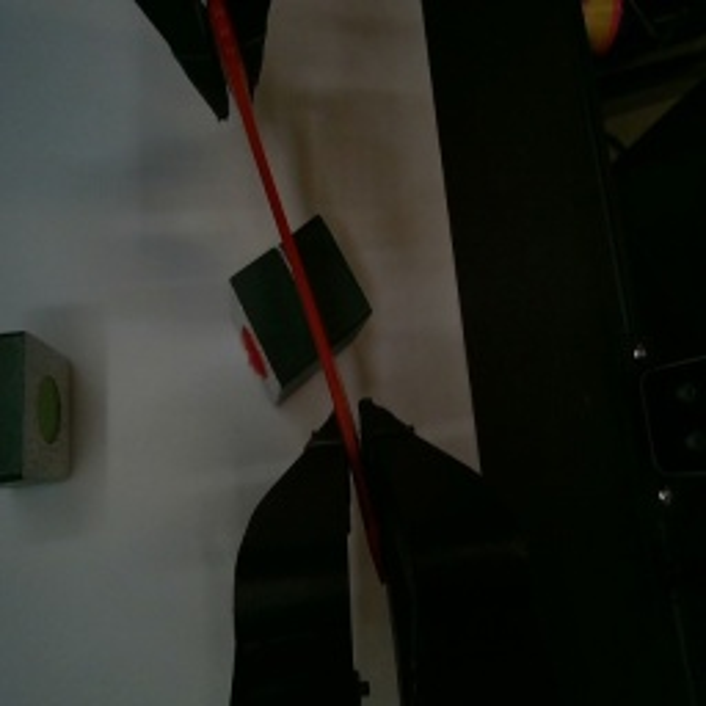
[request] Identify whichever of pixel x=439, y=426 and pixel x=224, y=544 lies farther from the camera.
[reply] pixel x=439, y=426
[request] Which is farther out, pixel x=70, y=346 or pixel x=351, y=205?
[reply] pixel x=351, y=205
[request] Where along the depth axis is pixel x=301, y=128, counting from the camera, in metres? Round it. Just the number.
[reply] 0.19
